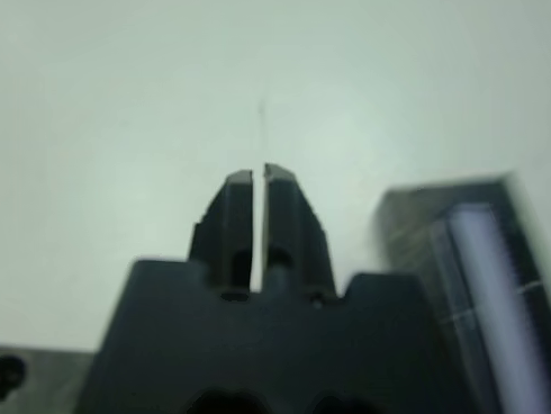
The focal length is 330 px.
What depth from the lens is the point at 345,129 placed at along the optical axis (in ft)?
0.605

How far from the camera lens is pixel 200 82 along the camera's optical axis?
21.0 centimetres

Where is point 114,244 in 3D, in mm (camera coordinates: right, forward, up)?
(-93, 186, -22)

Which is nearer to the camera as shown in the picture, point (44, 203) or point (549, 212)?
point (549, 212)

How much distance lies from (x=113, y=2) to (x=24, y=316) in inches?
8.99

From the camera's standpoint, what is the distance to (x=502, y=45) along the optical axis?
0.182 meters

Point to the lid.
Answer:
(487, 317)

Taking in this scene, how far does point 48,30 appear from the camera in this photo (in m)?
0.249

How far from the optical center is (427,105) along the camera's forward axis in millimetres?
180

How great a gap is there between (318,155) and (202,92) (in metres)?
0.086

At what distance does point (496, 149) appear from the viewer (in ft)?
0.550

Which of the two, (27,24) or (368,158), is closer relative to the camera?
(368,158)

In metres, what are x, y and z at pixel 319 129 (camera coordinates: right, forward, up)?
(0.025, 0.187, 0.043)

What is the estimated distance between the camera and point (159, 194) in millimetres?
192

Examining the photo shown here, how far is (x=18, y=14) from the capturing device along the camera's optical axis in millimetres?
263

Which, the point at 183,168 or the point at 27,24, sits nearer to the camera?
the point at 183,168

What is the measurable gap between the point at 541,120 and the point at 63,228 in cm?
26.6
